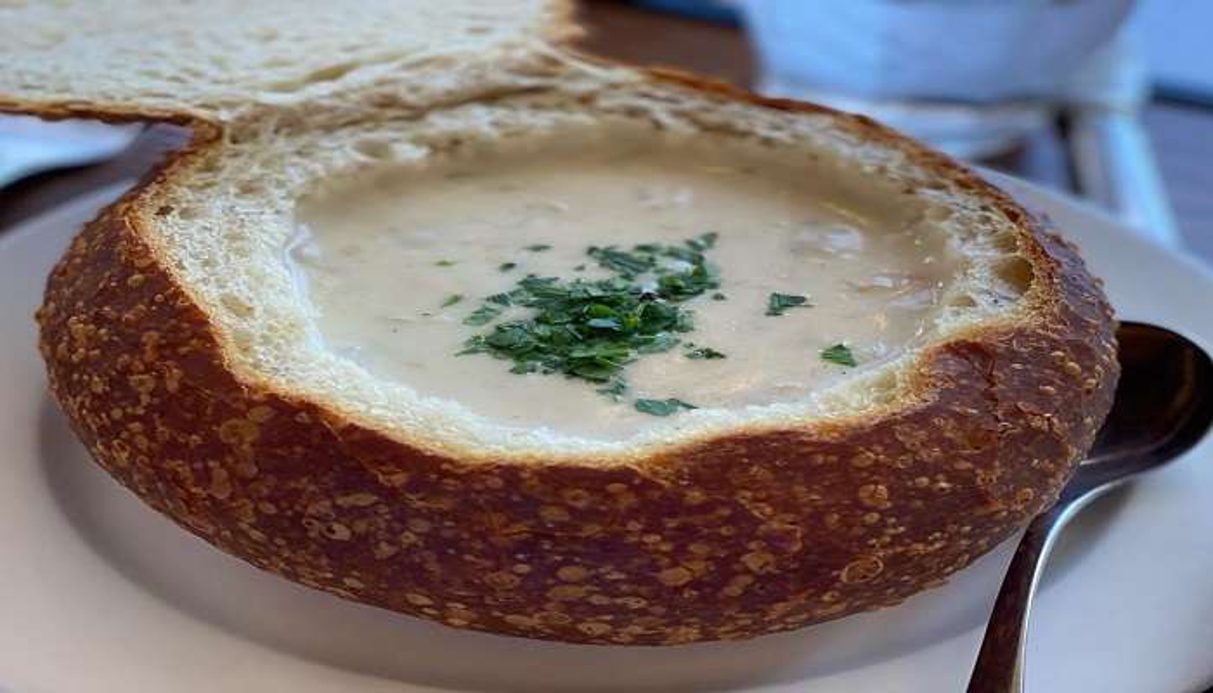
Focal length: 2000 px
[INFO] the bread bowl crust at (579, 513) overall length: 14.0 centimetres.
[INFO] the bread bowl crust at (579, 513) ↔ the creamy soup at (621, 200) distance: 10.5 centimetres.
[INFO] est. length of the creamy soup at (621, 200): 11.2 centimetres.
